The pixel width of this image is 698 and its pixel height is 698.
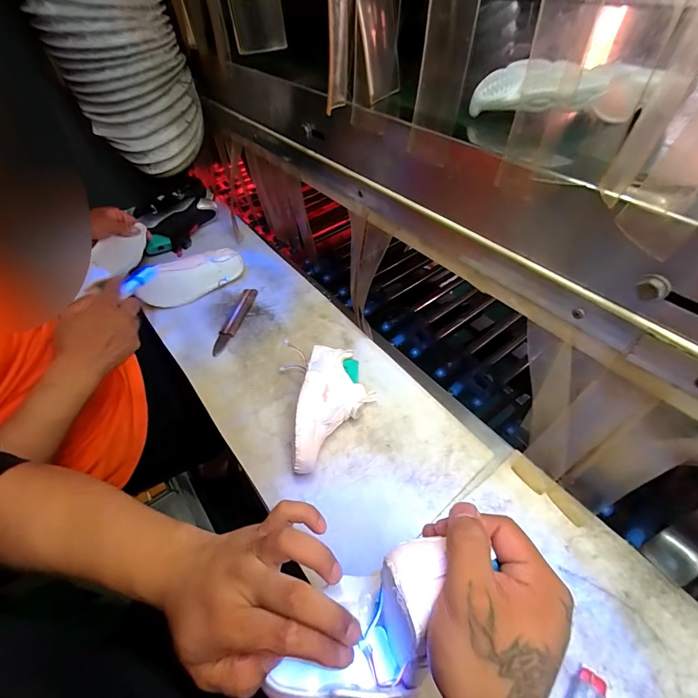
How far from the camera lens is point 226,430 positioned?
0.519 meters

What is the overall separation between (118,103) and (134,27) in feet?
0.405

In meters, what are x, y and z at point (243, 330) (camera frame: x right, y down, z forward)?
(-0.186, -0.033, 0.648)

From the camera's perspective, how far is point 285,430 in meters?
0.511

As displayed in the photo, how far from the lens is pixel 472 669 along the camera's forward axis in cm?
19.6

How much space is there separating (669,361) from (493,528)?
0.190 meters

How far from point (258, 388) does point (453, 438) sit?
0.964 ft

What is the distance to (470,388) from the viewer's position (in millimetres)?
589

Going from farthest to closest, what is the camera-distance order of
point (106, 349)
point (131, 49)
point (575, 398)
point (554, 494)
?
point (131, 49) → point (106, 349) → point (554, 494) → point (575, 398)

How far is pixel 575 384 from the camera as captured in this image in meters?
0.360

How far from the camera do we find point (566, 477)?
1.414ft

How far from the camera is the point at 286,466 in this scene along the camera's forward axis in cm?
47.8

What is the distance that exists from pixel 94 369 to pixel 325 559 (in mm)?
420

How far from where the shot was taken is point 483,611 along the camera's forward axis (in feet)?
0.648

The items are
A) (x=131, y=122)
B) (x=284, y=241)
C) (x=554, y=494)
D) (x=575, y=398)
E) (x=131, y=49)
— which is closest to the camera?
(x=575, y=398)

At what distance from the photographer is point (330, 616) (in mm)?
245

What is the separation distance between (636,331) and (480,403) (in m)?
0.307

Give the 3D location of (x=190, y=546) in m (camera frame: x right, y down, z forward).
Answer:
(-0.131, 0.164, 0.305)

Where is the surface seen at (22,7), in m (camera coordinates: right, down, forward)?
(-0.476, -0.498, 0.539)

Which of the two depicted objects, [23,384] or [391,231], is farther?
[23,384]

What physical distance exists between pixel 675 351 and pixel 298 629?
33.5cm

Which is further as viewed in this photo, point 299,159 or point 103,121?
point 103,121

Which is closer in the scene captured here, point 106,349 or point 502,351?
point 106,349
